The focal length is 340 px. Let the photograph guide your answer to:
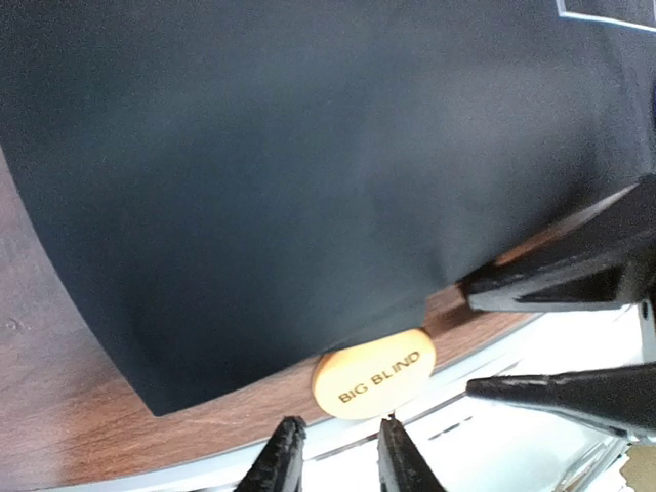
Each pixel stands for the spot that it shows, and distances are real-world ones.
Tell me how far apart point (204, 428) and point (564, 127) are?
0.173 metres

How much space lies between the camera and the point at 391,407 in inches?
5.22

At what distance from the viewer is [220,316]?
79mm

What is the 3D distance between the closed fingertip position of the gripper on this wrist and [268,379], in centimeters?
3.5

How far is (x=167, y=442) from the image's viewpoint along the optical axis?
0.115 meters

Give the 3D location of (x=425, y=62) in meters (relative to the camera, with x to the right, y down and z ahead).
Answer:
(0.021, -0.047, 0.073)

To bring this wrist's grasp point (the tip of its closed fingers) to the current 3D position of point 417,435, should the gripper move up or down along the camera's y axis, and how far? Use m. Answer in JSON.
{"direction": "down", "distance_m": 0.042}

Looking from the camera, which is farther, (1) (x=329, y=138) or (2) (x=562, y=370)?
(2) (x=562, y=370)

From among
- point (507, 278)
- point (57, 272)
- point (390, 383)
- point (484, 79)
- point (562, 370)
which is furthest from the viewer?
point (562, 370)

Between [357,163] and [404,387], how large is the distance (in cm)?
9.3

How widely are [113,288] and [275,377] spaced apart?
68 mm

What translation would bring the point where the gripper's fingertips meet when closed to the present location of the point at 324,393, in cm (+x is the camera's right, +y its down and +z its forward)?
(-0.6, -0.4, 2.2)

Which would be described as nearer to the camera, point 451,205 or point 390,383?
point 451,205

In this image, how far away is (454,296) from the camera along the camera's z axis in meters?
0.123

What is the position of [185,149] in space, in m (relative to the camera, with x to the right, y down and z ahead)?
(-0.031, -0.022, 0.063)

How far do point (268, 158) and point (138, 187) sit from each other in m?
0.028

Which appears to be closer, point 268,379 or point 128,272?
point 128,272

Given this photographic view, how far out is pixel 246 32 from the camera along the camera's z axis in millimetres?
58

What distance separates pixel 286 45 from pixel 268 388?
108 millimetres

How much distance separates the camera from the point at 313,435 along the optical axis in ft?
0.448

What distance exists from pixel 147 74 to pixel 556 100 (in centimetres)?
11.6

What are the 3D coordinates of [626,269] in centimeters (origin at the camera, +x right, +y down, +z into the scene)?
(9.5, 0.4, 8.6)

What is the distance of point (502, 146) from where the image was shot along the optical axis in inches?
3.54

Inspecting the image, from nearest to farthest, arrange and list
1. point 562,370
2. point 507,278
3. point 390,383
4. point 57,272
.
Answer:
point 57,272
point 507,278
point 390,383
point 562,370

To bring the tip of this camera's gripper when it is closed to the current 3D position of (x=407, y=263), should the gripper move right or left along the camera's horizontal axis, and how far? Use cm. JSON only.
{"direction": "right", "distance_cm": 1.8}

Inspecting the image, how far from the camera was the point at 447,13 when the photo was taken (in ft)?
0.227

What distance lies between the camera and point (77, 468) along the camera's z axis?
4.31 inches
